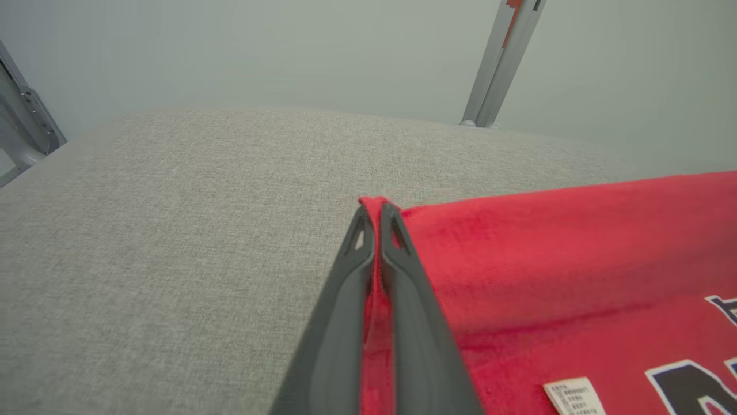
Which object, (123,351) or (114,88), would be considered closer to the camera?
(123,351)

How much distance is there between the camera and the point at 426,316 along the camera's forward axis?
0.208 feet

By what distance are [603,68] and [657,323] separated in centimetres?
59.3

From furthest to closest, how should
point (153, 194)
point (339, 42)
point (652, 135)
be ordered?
point (652, 135) > point (339, 42) > point (153, 194)

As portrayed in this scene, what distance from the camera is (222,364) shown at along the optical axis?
0.123 meters

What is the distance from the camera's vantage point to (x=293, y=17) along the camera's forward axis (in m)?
0.485

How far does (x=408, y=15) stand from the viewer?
1.593 feet

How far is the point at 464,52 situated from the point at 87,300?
0.607 meters

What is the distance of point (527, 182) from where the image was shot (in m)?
0.245

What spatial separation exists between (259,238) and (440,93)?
519 millimetres

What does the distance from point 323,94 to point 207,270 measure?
495 millimetres

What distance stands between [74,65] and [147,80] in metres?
0.144

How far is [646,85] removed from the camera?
0.562m

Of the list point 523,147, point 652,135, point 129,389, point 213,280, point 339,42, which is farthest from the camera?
point 652,135

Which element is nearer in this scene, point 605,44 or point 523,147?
point 523,147

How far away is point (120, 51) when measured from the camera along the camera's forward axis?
0.513m

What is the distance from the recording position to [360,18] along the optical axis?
48.8cm

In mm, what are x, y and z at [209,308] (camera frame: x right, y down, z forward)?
(-82, 57, 140)

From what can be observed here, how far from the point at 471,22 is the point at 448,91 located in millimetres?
127

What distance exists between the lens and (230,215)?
18.6 centimetres

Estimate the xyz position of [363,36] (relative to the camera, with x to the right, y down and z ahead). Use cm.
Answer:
(-1.4, -29.3, 50.7)

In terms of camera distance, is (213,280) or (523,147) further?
(523,147)

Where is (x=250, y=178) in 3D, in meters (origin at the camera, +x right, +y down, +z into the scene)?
(-0.093, -0.014, 0.216)
